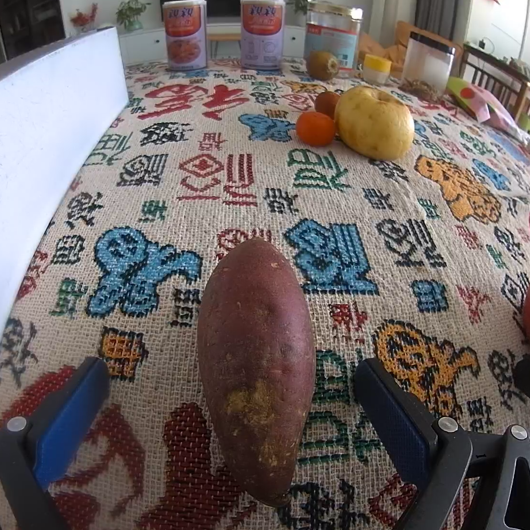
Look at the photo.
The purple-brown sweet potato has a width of 3.5 cm.
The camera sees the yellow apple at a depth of 17.7 cm.
